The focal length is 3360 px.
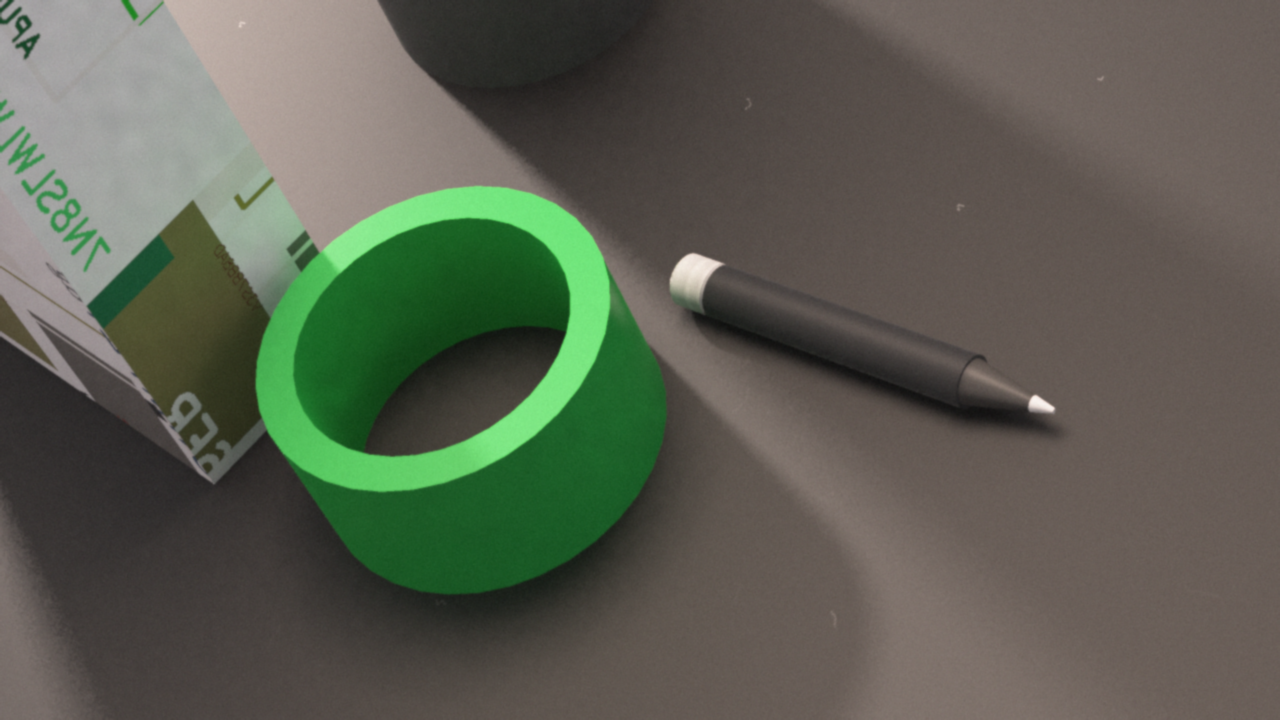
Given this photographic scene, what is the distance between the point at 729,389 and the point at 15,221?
7.46 inches

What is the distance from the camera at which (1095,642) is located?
0.80 m

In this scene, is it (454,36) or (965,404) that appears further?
(454,36)

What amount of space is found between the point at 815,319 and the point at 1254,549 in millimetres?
133

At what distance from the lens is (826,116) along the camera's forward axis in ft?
3.05

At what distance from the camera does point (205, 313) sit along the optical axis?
2.916 feet

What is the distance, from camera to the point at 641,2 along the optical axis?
97.4cm

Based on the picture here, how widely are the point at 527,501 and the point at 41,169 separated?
0.479ft

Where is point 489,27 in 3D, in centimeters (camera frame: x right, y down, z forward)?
(-4.3, -9.5, 95.6)

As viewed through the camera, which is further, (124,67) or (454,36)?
(454,36)

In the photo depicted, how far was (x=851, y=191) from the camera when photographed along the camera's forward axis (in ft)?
2.99

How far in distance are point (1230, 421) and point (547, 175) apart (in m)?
0.22

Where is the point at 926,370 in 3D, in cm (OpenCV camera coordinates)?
(7.2, 0.3, 85.0)

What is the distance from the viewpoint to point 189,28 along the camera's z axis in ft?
3.39

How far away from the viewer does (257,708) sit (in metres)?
0.87

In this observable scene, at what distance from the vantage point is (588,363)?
83.9 centimetres

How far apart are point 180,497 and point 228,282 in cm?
6.8

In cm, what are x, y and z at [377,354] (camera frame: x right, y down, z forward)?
(-7.1, -0.1, 90.8)

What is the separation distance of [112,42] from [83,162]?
0.03m

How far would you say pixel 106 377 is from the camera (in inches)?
35.89

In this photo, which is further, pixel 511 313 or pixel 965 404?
pixel 511 313
